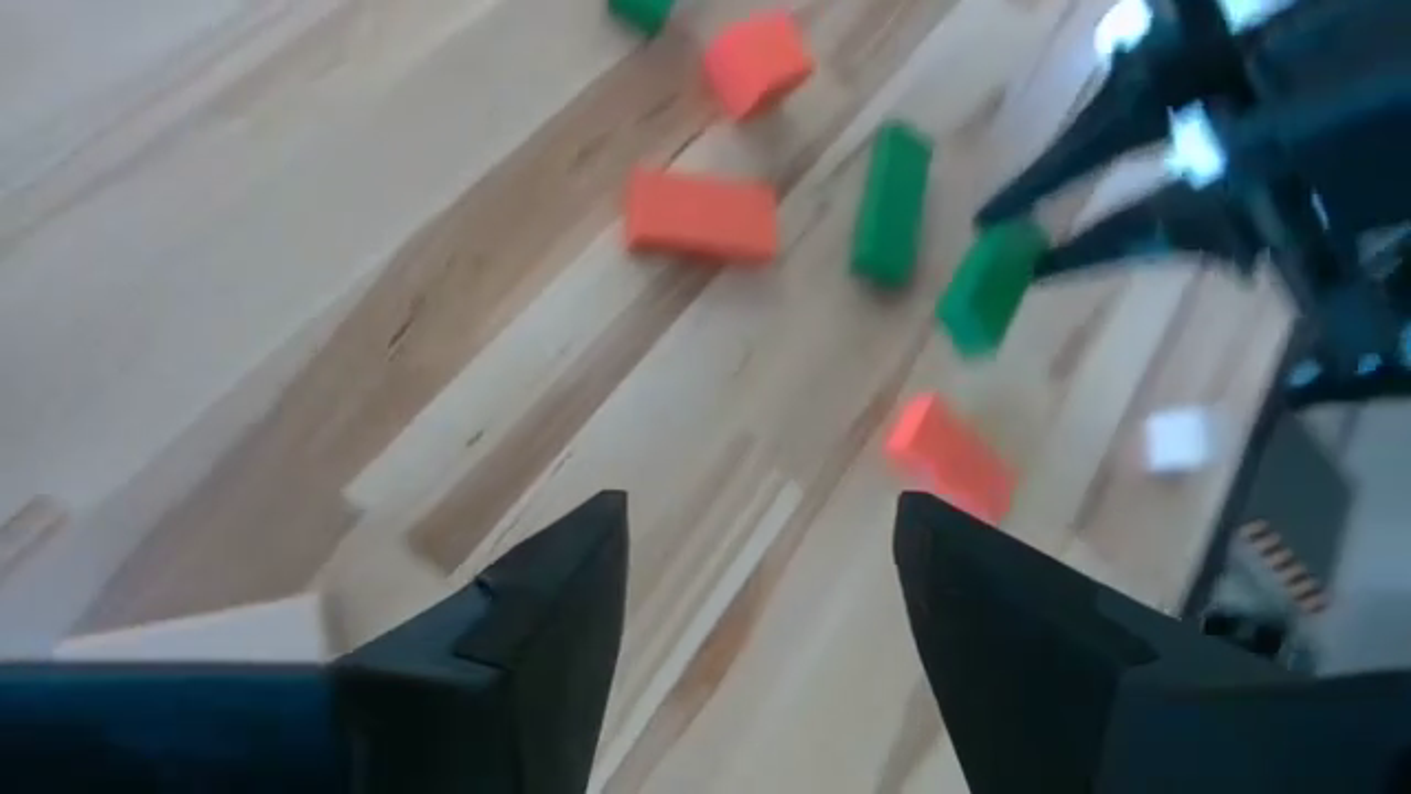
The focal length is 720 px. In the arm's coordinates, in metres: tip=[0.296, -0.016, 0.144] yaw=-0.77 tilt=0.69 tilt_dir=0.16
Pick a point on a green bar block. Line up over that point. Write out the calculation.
Green bar block: at (894, 195)
Going straight down, the gripper lands at: (537, 535)
Gap right in the image ≈ 0.152 m
Gap up in the image ≈ 0.155 m
Image right, in the arm's axes = (cos(yaw), sin(yaw)) = (cos(-0.77), sin(-0.77)) = (0.718, -0.696)
Image up, in the arm's axes = (-sin(yaw), cos(yaw)) = (0.696, 0.718)
Move = gap right · image right + gap up · image up = 0.152 · (0.718, -0.696) + 0.155 · (0.696, 0.718) = (0.217, 0.005) m
Target = tip + move = (0.296, -0.016) + (0.217, 0.005) = (0.513, -0.011) m
Length of the move = √(0.217² + 0.005²) = 0.217 m
Lined up to begin with (within 0.02 m)? 0.217 ≥ 0.02, so no
